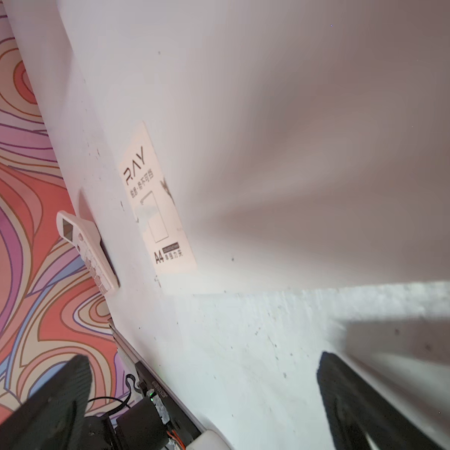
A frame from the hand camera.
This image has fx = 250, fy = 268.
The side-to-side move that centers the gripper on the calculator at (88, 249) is 173 millimetres to the left.
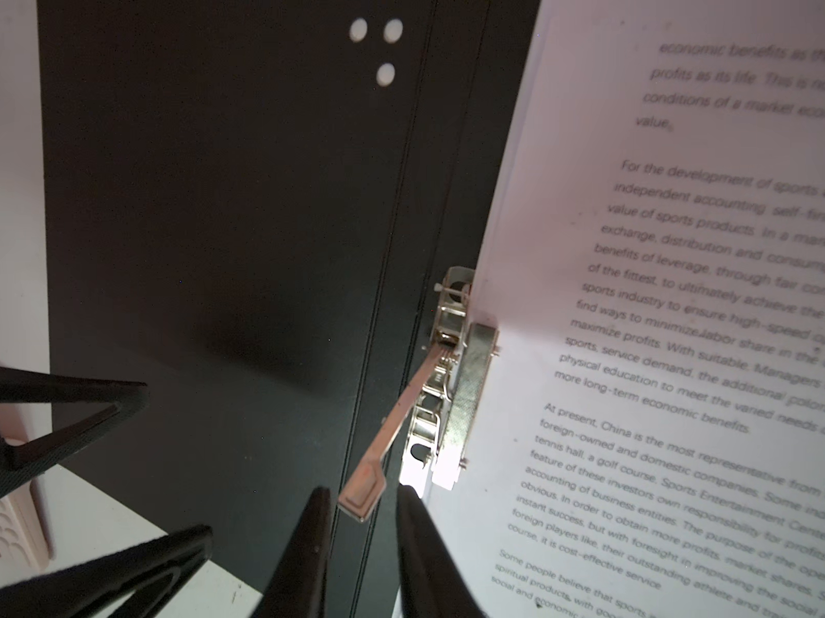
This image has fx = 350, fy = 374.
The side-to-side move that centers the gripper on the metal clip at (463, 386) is 45 millimetres to the right.
